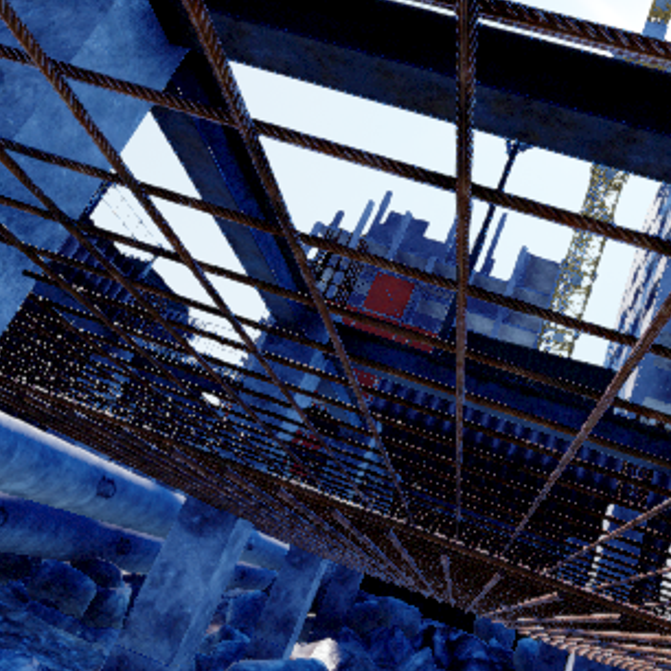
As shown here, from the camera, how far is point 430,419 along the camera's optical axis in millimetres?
20285

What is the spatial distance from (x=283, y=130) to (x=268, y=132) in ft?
0.11

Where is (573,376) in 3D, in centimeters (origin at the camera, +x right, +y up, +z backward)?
(760, -124, -2122)

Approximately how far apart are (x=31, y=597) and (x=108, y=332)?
513 cm

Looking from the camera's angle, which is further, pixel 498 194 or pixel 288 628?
pixel 288 628

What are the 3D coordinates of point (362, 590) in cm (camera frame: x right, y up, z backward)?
(89, -665, -1877)

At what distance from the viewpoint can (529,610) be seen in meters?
4.84

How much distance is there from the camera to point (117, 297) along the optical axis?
21893 mm

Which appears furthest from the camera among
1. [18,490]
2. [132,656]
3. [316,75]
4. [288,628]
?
[288,628]

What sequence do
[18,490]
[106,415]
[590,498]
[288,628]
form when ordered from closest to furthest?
[106,415]
[18,490]
[288,628]
[590,498]

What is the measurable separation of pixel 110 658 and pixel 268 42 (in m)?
6.11

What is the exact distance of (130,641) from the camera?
7.32 meters

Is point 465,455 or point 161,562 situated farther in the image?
point 465,455

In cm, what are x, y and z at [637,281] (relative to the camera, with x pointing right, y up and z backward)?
(2292, 415, -4974)

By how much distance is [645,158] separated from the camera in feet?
10.2

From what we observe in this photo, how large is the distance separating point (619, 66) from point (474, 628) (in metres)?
17.0

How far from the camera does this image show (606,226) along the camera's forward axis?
50.2 inches

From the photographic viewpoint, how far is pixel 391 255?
222ft

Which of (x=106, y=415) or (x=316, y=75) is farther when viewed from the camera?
(x=316, y=75)

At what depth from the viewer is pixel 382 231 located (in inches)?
2892

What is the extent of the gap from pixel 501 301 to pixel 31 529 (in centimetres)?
857

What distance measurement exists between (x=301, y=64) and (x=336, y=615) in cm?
1500

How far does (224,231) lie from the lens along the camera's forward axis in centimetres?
617
